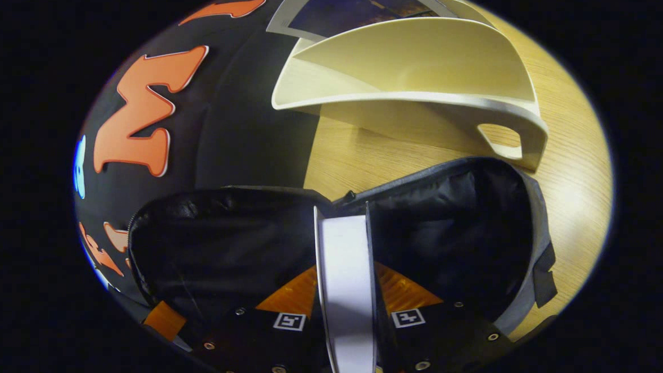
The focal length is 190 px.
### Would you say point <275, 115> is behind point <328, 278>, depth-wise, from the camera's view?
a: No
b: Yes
b: Yes

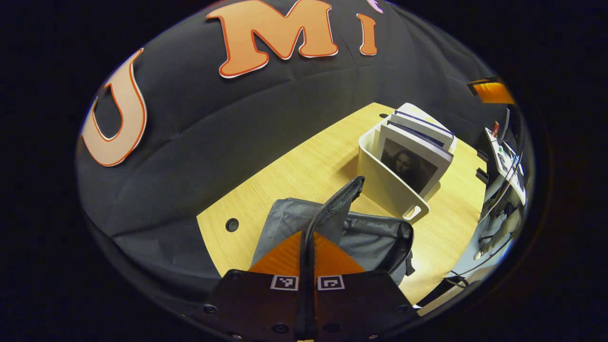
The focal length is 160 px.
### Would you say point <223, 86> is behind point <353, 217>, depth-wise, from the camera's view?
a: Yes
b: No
b: No

